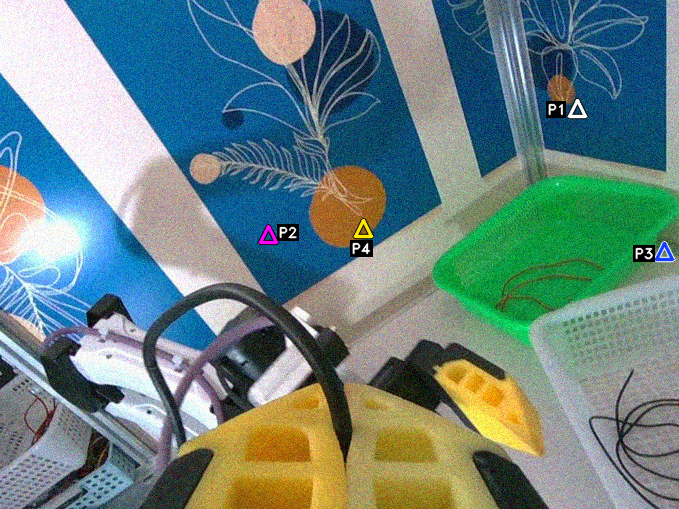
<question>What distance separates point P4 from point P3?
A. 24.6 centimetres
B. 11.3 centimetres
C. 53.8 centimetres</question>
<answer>C</answer>
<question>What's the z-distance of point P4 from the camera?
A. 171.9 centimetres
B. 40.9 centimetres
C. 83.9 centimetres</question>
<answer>C</answer>
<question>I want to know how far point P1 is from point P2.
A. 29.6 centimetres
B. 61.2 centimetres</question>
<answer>B</answer>
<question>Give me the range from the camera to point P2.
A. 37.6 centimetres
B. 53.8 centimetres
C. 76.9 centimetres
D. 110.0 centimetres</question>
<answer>C</answer>
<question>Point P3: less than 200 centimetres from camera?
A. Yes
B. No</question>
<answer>A</answer>
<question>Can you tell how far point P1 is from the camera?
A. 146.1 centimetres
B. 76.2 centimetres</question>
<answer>B</answer>
